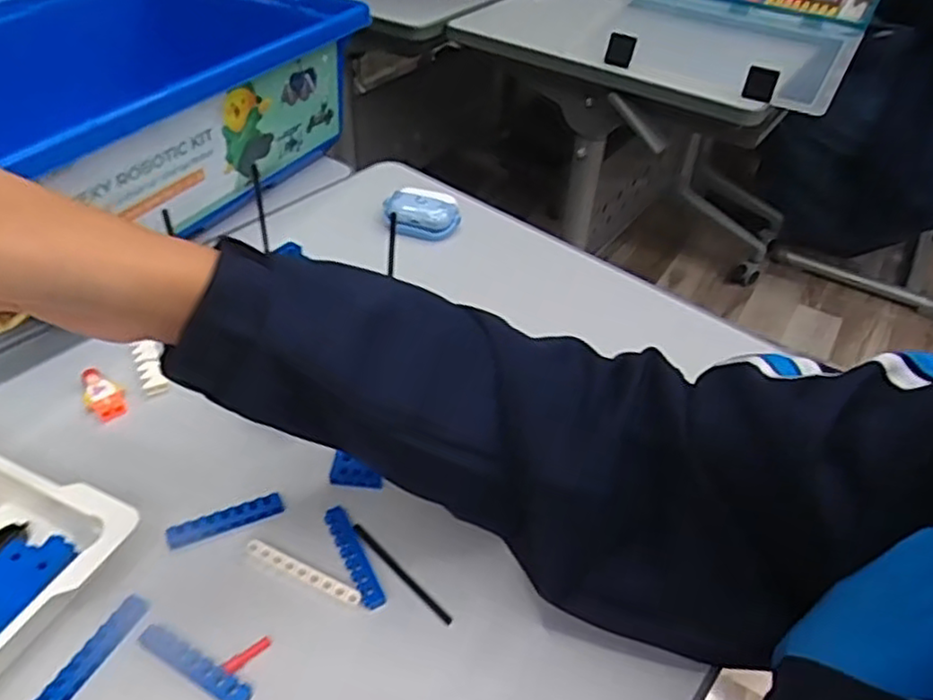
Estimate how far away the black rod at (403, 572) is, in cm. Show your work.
Edges: (353, 525), (451, 623)
Real size ≈ 7.6 cm
Size in the image = √((451 − 353)² + (623 − 525)²) = 139 px
Focal length ≈ 690 px
Distance = focal length × real size ÷ size in the image = 690 × 7.6 ÷ 139 = 37.7 cm
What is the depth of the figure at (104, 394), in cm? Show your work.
Edges: (81, 375), (126, 411)
Real size ≈ 3.9 cm
Size in the image = √((126 − 81)² + (411 − 375)²) = 58 px
Distance = focal length × real size ÷ size in the image = 690 × 3.9 ÷ 58 = 46.4 cm
